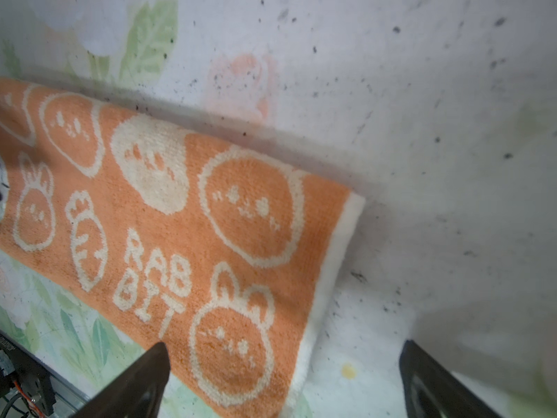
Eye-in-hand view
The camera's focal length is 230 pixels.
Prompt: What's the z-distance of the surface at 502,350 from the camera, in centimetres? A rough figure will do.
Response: 8 cm

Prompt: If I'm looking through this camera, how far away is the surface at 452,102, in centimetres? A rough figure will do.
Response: 8 cm

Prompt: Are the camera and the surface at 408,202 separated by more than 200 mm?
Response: no

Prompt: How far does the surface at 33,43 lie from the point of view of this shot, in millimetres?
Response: 167 mm

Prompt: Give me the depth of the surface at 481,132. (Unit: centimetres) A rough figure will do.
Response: 7 cm

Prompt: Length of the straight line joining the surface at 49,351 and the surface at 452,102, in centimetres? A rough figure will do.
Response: 44 cm

